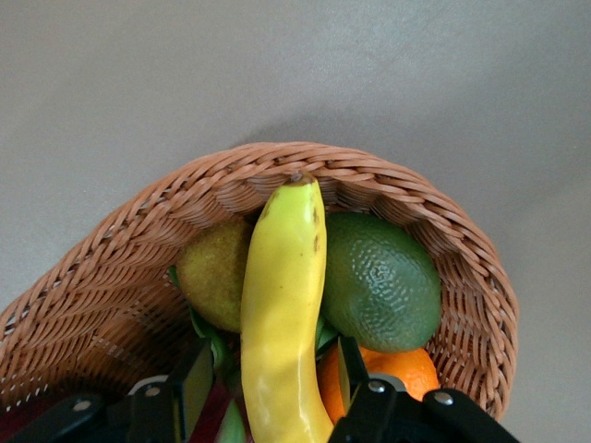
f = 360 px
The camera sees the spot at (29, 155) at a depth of 23.0 cm.
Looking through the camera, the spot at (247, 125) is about 22.7 cm away.
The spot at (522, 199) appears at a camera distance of 24.0 cm.
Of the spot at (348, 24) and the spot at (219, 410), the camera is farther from the spot at (348, 24).
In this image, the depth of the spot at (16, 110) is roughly 22.3 cm.
